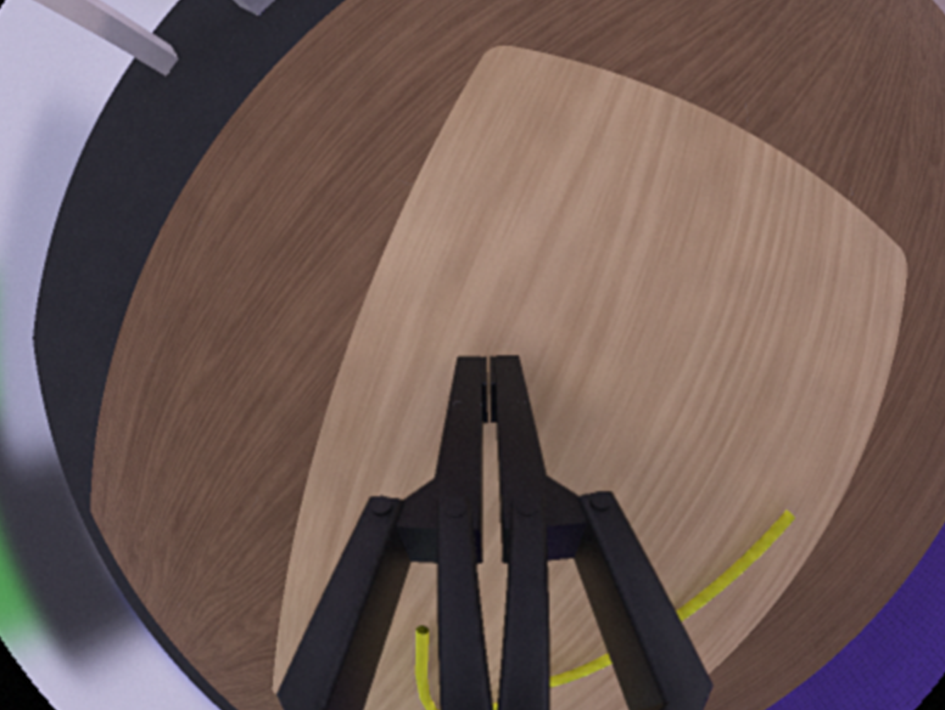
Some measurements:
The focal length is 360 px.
> What's the left/right, up/down, in/out move that gets the jaws onto the surface at (x=723, y=55), in inches? No need to be exact. Say it as you would aloud.
Five inches right; six inches up; two inches forward.
> find the forward offset of the surface at (x=842, y=131) from the fingertips along the gripper's axis
Measure in inches. No need to be exact. Say it as you would aloud.
One inch.
> What's the left-right separation from the fingertips to the surface at (x=842, y=131), in inches? No need to be exact. Say it as you would aloud.
Seven inches right.
